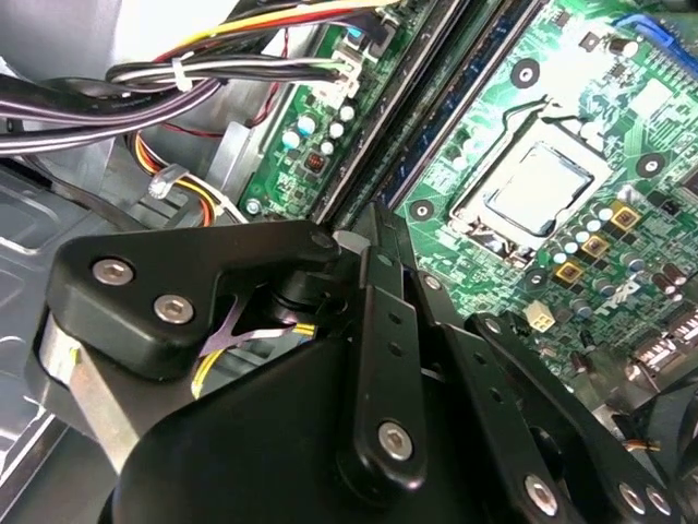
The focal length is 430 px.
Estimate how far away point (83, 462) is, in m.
0.193
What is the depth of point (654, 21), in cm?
15.4
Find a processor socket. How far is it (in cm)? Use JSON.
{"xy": [540, 191], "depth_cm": 20.1}
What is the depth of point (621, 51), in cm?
16.5
